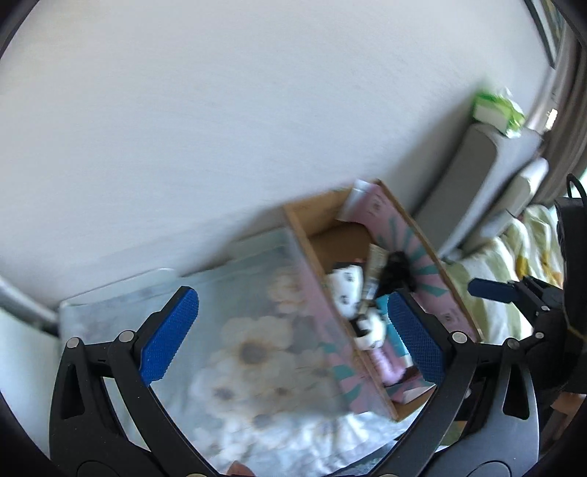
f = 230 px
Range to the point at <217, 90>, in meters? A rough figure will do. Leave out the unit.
0.16
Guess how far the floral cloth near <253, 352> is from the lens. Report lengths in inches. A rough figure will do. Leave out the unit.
11
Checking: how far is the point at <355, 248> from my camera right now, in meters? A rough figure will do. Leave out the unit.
0.38
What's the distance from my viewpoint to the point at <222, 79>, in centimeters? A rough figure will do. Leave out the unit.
16
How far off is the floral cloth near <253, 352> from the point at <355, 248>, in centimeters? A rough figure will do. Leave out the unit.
24
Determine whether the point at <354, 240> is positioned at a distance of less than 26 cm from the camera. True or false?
False
